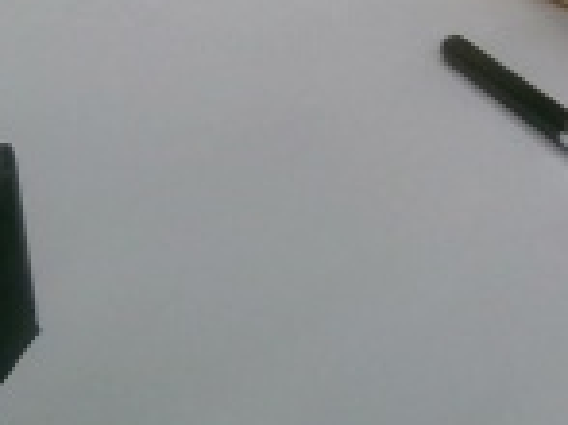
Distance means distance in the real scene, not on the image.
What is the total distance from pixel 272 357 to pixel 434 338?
0.149 ft

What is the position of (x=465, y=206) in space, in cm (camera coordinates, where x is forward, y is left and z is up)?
(27.7, -6.0, 0.2)

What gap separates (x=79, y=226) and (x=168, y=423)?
76 mm

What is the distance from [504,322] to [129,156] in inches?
5.24

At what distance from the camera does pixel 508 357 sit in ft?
0.756

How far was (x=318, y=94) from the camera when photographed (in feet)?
1.058

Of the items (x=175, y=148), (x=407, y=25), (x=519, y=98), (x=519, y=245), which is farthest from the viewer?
(x=407, y=25)

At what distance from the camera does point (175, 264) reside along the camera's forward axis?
0.250 metres

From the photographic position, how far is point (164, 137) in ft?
0.970

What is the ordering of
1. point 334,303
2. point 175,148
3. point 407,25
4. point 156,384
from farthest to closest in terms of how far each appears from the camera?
point 407,25 → point 175,148 → point 334,303 → point 156,384

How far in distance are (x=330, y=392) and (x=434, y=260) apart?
0.197ft

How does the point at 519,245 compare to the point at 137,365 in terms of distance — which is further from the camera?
the point at 519,245

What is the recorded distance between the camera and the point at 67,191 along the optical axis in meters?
0.270

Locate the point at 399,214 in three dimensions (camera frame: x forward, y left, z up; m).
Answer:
(0.273, -0.038, 0.000)

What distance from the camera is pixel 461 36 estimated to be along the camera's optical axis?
367 mm

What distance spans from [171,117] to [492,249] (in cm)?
12.2

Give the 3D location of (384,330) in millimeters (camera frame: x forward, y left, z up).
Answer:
(235, -28, -32)

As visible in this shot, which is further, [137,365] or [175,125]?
[175,125]

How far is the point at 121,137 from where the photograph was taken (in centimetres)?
29.4

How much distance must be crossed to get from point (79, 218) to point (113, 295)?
34 millimetres

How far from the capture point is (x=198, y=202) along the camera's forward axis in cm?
27.1

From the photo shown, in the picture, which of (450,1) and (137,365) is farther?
(450,1)

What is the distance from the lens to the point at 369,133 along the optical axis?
1.001 feet
